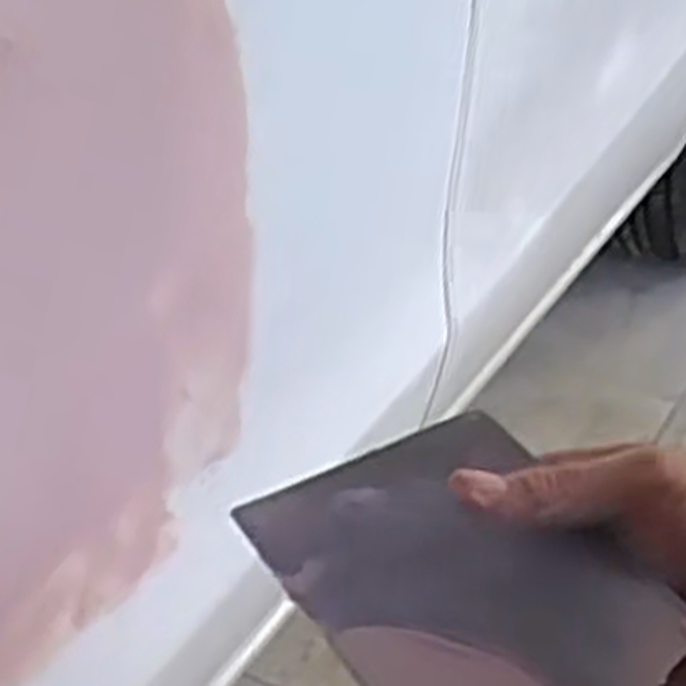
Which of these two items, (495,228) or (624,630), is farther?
(495,228)

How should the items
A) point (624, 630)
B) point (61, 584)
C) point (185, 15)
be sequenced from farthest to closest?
point (61, 584) → point (185, 15) → point (624, 630)

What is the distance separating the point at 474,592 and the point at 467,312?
0.463 meters

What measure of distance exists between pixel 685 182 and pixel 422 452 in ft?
3.537

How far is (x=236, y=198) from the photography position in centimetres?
56.5

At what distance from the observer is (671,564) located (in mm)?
419

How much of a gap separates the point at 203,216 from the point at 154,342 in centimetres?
5.8

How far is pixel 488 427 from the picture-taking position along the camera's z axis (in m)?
0.466

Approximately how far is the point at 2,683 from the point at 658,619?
284 mm

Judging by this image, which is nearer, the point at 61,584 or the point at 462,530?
the point at 462,530

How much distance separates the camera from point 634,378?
1.560 m

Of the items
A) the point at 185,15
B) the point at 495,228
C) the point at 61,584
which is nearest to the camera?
the point at 185,15

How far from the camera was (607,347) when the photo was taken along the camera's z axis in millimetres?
1608

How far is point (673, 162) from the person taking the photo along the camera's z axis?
1391 millimetres

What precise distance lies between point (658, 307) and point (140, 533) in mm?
1203

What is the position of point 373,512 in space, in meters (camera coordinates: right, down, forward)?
(0.011, 0.059, 0.447)

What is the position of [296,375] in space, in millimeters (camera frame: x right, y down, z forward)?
(-27, 19, 748)

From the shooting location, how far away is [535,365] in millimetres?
1561

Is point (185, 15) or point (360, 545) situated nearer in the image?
point (360, 545)

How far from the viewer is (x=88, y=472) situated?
0.542 meters

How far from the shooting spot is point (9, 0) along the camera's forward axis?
0.416 metres

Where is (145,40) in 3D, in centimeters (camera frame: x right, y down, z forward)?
(-7.3, -11.3, 47.7)

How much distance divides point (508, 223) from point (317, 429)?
0.225m
